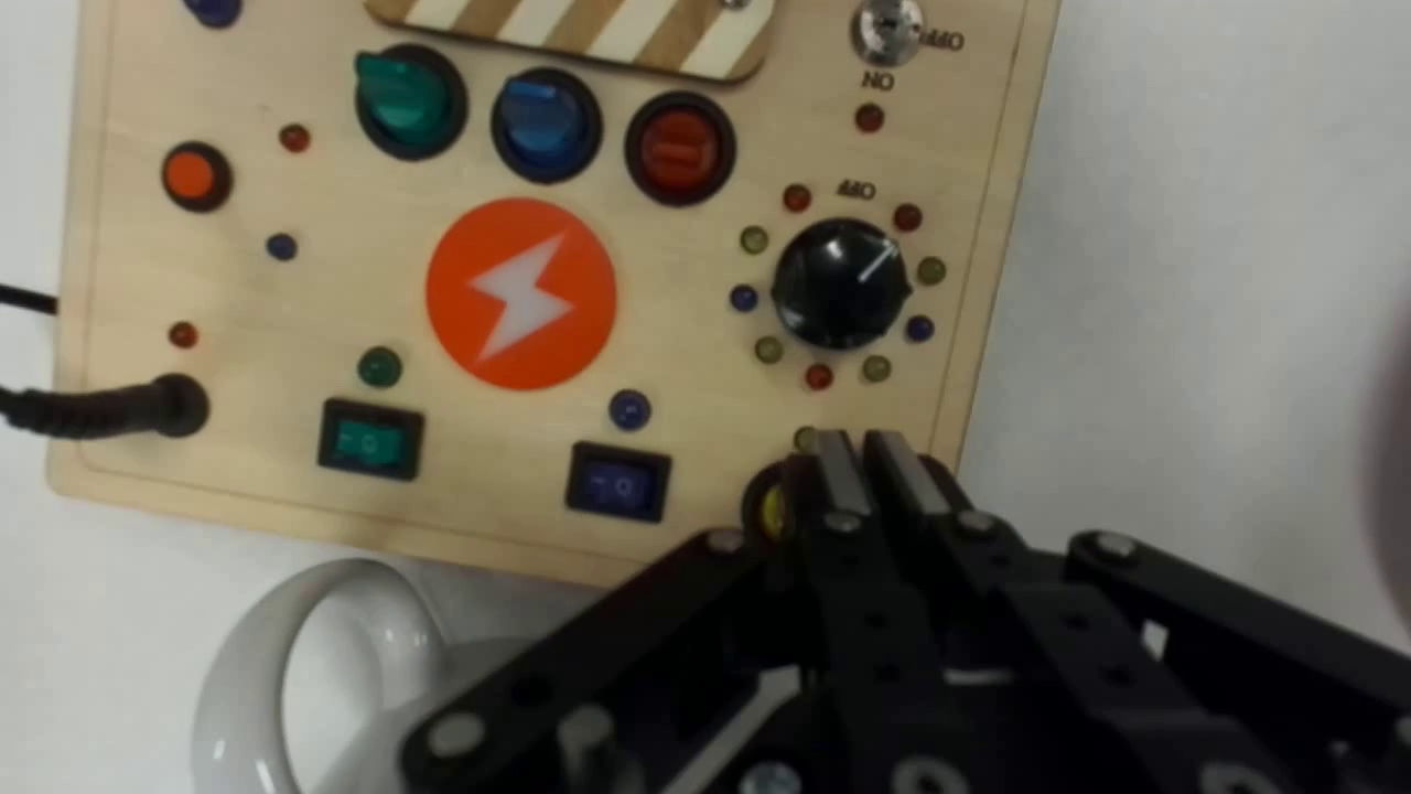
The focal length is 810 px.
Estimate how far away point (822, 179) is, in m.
0.165
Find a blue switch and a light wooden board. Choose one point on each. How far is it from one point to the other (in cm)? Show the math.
Blue switch: pixel (546, 108), depth ≈ 15.4 cm
Light wooden board: pixel (183, 81), depth ≈ 16.6 cm
Difference in the image plane ≈ 7.7 cm
Depth difference = 16.6 - 15.4 = 1.2 cm
Distance = √(difference in the image plane² + depth difference²) = √(7.7² + 1.2²) = 7.8 cm
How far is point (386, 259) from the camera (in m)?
0.168
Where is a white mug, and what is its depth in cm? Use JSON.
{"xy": [428, 671], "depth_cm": 19.0}
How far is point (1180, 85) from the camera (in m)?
0.188
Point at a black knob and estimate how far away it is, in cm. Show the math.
Pixel: (840, 290)
Edges: (783, 253), (899, 314)
Apparent span = √((899 - 783)² + (314 - 253)²) = 131 px
Actual span ≈ 2.6 cm
Distance = focal length × actual span / apparent span = 810 × 2.6 / 131 = 16.1 cm
